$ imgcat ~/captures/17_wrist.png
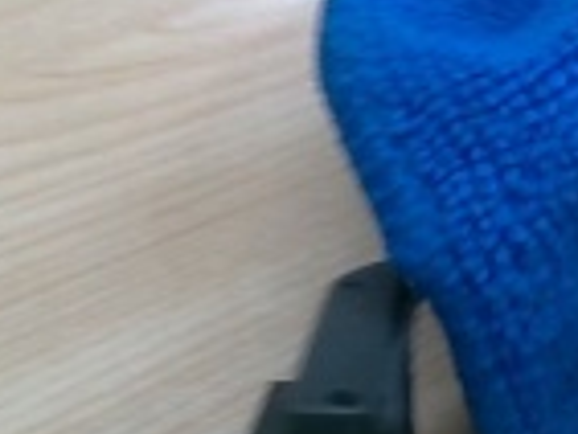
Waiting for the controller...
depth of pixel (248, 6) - 182 millimetres
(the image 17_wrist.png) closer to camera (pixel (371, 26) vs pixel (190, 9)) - Pixel (371, 26)
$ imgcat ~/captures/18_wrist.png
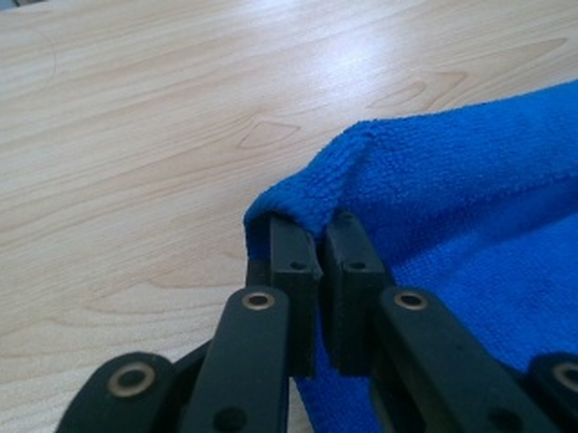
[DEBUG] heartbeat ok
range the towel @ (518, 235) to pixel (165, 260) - 131 millimetres
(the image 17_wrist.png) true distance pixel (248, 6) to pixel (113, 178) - 47 millimetres
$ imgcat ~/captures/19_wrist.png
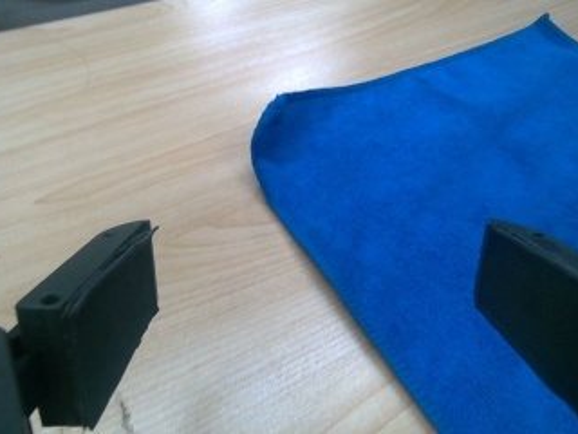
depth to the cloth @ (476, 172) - 226 millimetres
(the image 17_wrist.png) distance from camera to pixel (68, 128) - 167 millimetres
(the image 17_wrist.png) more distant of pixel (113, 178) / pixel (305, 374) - Pixel (113, 178)
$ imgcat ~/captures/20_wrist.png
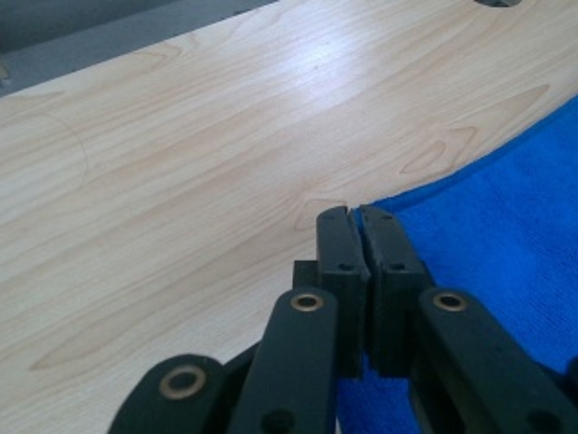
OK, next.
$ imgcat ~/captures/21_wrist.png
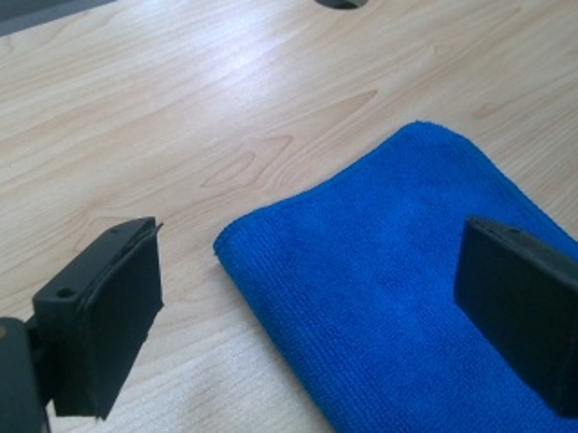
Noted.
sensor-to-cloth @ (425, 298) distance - 179 millimetres
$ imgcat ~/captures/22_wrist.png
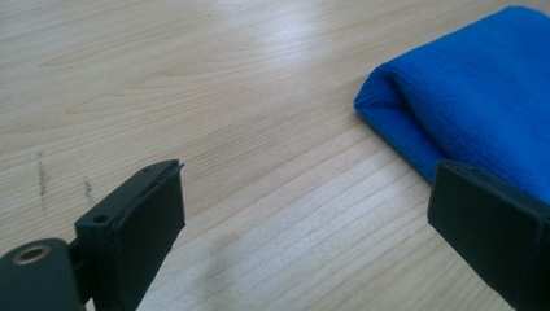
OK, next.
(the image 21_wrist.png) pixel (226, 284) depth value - 176 millimetres
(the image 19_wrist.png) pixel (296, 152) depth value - 223 millimetres
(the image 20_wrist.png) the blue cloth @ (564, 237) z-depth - 188 millimetres
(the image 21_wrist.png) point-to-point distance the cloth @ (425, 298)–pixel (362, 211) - 50 millimetres
